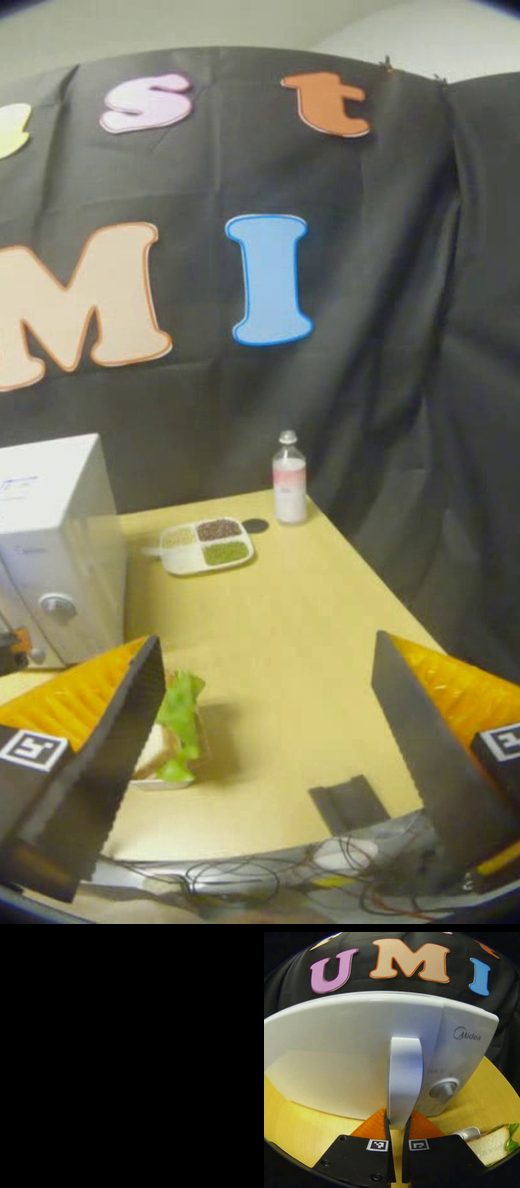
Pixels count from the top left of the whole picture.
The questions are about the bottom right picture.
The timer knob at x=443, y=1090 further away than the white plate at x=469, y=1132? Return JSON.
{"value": false}
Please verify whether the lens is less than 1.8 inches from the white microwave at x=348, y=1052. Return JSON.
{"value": false}
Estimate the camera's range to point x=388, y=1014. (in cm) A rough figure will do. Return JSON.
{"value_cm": 7}
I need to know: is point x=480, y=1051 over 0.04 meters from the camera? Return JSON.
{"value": true}
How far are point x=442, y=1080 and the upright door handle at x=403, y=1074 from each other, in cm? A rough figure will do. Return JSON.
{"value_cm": 7}
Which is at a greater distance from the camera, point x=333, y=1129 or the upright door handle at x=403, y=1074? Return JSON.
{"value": "point x=333, y=1129"}
